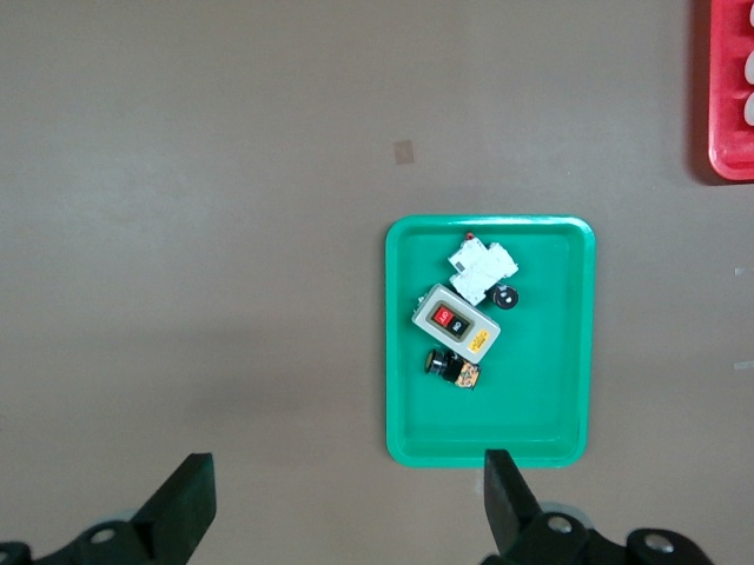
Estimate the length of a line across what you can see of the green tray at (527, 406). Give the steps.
Actual span ≈ 26.1 cm
Edge pixels: (387, 341), (590, 341)
Apparent span = 590 - 387 = 203 px
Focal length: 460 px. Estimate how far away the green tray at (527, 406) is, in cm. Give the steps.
Depth = focal length · actual span / apparent span = 460 · 26.1 / 203 = 59.1 cm
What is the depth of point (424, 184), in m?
0.588
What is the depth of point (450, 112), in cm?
57.8
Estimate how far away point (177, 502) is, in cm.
12.3
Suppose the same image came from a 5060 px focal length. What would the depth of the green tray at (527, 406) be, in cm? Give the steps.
Depth = focal length · actual span / apparent span = 5060 · 26.1 / 203 = 650.6 cm
